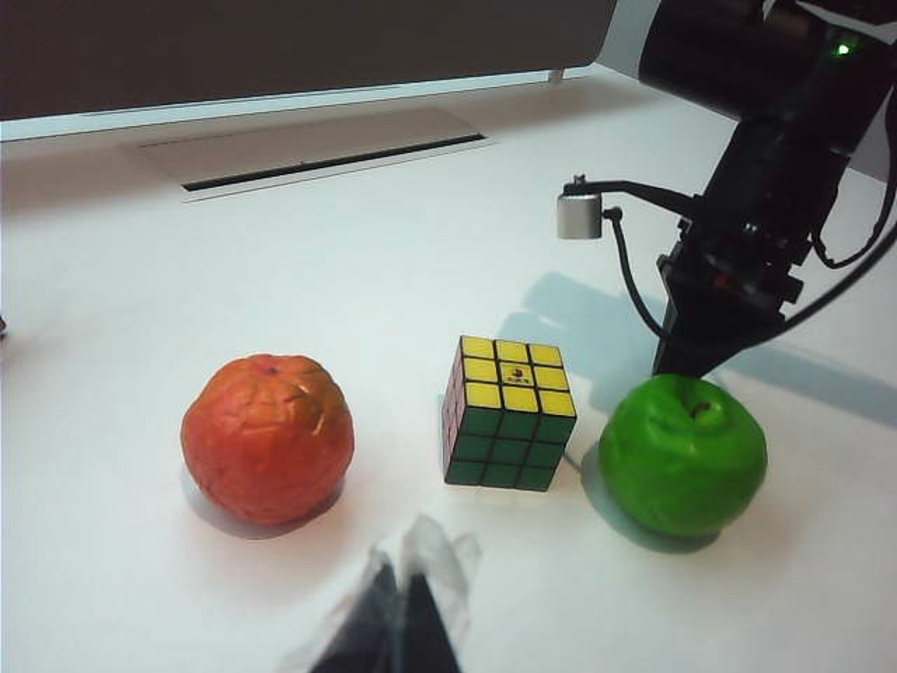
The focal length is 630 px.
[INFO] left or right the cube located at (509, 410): right
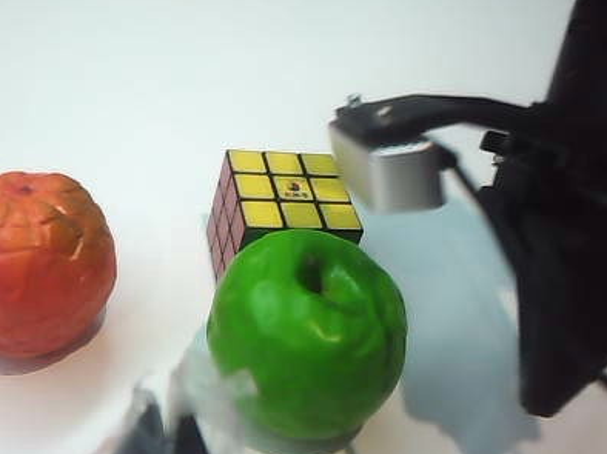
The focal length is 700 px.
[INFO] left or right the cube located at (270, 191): right
